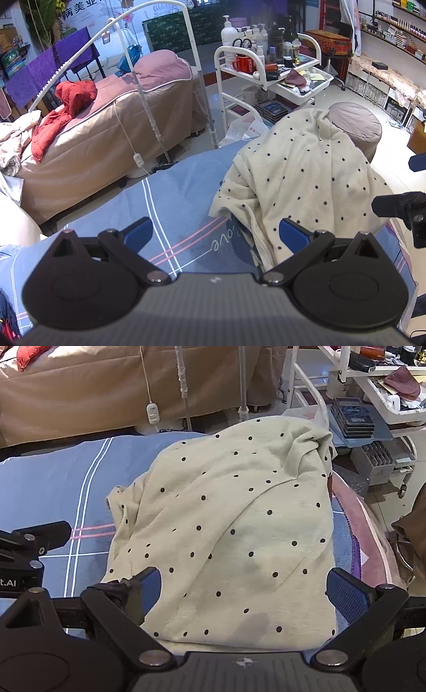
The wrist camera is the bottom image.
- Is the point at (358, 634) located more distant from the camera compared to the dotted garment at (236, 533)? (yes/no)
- no
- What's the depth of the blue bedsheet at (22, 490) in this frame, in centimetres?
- around 49 centimetres
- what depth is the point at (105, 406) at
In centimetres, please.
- around 107 centimetres
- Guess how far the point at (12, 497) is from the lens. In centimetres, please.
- around 48 centimetres
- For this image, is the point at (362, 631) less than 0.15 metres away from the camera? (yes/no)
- yes
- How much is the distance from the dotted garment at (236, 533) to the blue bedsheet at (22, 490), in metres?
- around 0.48 metres
